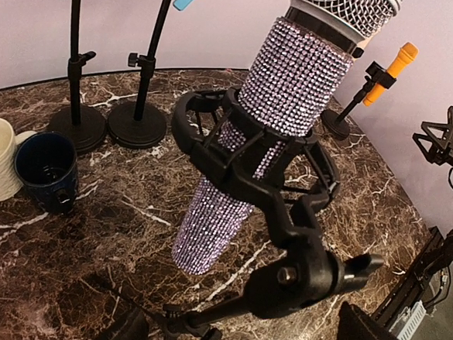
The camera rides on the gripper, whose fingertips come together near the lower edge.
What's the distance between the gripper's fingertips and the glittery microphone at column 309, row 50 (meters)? Estimated at 0.111 m.
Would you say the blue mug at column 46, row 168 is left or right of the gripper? Easy: left.
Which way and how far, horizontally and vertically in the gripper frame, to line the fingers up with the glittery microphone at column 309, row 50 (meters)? You'd move 0.027 m to the right and 0.097 m up.
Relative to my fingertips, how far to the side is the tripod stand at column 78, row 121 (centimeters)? It's 27.4 cm to the left.
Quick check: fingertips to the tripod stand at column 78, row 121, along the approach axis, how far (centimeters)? Still 33.6 cm.
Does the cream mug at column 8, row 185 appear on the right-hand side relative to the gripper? no
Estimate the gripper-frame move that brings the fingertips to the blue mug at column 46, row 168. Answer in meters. In the end effector's frame, the offset from the fingertips to the blue mug at column 46, row 168 is 0.287 m to the left, 0.025 m down and 0.241 m forward.
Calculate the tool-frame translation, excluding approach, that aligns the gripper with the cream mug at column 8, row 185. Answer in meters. The in-plane displacement from the gripper axis to the cream mug at column 8, row 185 amounts to 0.329 m to the left and 0.030 m down.
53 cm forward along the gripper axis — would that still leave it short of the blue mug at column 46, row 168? no
